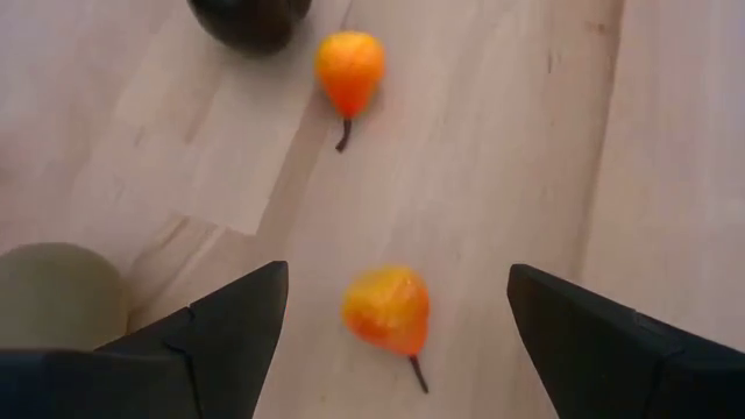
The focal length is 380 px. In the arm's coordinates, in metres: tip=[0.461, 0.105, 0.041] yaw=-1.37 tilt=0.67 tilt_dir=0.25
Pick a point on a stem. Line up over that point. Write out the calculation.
Stem: at (412, 359)
Going straight down, the gripper lands at: (402, 287)
Gap right in the picture ~ 0.005 m
Gap up in the picture ~ -0.026 m
Picture right, in the arm's axes = (cos(yaw), sin(yaw)) = (cos(-1.37), sin(-1.37)) = (0.199, -0.980)
Picture up, in the arm's axes = (-sin(yaw), cos(yaw)) = (0.980, 0.199)
Move = gap right * picture right + gap up * picture up = 0.005 * (0.199, -0.980) + (-0.026) * (0.980, 0.199) = (-0.024, -0.010) m
New position = tip + move = (0.461, 0.105) + (-0.024, -0.010) = (0.437, 0.095) m
Length of the move = sqrt((-0.024)**2 + (-0.010)**2) = 0.026 m
Lined up already (within 0.02 m)? 0.026 >= 0.02, so no
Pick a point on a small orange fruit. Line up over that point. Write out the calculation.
Small orange fruit: at (350, 57)
Going straight down, the gripper lands at: (402, 287)
Gap right in the picture ~ -0.019 m
Gap up in the picture ~ 0.095 m
Picture right, in the arm's axes = (cos(yaw), sin(yaw)) = (cos(-1.37), sin(-1.37)) = (0.199, -0.980)
Picture up, in the arm's axes = (-sin(yaw), cos(yaw)) = (0.980, 0.199)
Move = gap right * picture right + gap up * picture up = -0.019 * (0.199, -0.980) + 0.095 * (0.980, 0.199) = (0.089, 0.038) m
New position = tip + move = (0.461, 0.105) + (0.089, 0.038) = (0.550, 0.143) m
Length of the move = sqrt(0.089**2 + 0.038**2) = 0.097 m
Lined up already (within 0.02 m)? 0.097 >= 0.02, so no
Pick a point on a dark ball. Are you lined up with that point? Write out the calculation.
Dark ball: at (252, 23)
Going straight down, the gripper lands at: (402, 287)
Gap right in the picture ~ -0.063 m
Gap up in the picture ~ 0.112 m
Picture right, in the arm's axes = (cos(yaw), sin(yaw)) = (cos(-1.37), sin(-1.37)) = (0.199, -0.980)
Picture up, in the arm's axes = (-sin(yaw), cos(yaw)) = (0.980, 0.199)
Move = gap right * picture right + gap up * picture up = -0.063 * (0.199, -0.980) + 0.112 * (0.980, 0.199) = (0.097, 0.084) m
New position = tip + move = (0.461, 0.105) + (0.097, 0.084) = (0.558, 0.189) m
Length of the move = sqrt(0.097**2 + 0.084**2) = 0.128 m
Lined up (within 0.02 m)? 0.128 >= 0.02, so no
